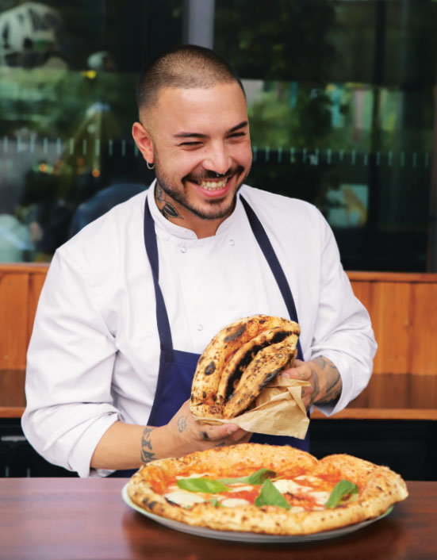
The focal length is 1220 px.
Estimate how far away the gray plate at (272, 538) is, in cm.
130.6
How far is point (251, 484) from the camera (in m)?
1.367
